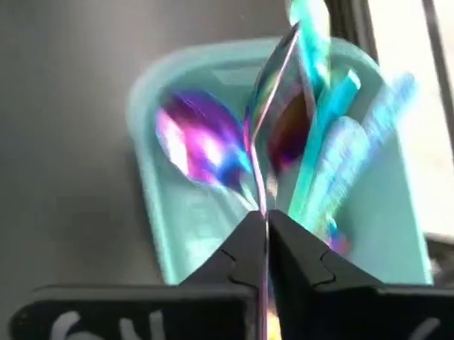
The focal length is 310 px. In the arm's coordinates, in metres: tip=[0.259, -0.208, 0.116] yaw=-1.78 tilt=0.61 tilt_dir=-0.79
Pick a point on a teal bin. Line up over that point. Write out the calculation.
Teal bin: at (196, 212)
Going straight down, the gripper lands at: (189, 219)
Offset right in the image ≈ 0.004 m
Offset up in the image ≈ 0.004 m
Image right, in the arm's axes = (cos(yaw), sin(yaw)) = (cos(-1.78), sin(-1.78)) = (-0.208, -0.978)
Image up, in the arm's axes = (-sin(yaw), cos(yaw)) = (0.978, -0.208)
Move = offset right * image right + offset up * image up = 0.004 * (-0.208, -0.978) + 0.004 * (0.978, -0.208) = (0.003, -0.005) m
Goal = tip + move = (0.259, -0.208) + (0.003, -0.005) = (0.262, -0.213) m
Distance to move = sqrt(0.003^2 + (-0.005)^2) = 0.006 m
Lined up before moving (within 0.02 m)? 0.006 < 0.02, so yes
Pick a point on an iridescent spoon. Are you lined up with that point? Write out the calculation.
Iridescent spoon: at (198, 127)
Going straight down, the gripper lands at: (189, 219)
Offset right in the image ≈ -0.008 m, after correcting for the viewing angle (in raw pixels, the point is right of the landing spot)
Offset up in the image ≈ 0.052 m
Image right, in the arm's axes = (cos(yaw), sin(yaw)) = (cos(-1.78), sin(-1.78)) = (-0.208, -0.978)
Image up, in the arm's axes = (-sin(yaw), cos(yaw)) = (0.978, -0.208)
Move = offset right * image right + offset up * image up = -0.008 * (-0.208, -0.978) + 0.052 * (0.978, -0.208) = (0.053, -0.003) m
Goal = tip + move = (0.259, -0.208) + (0.053, -0.003) = (0.312, -0.211) m
Distance to move = sqrt(0.053^2 + (-0.003)^2) = 0.053 m
Lined up (within 0.02 m)? 0.053 >= 0.02, so no
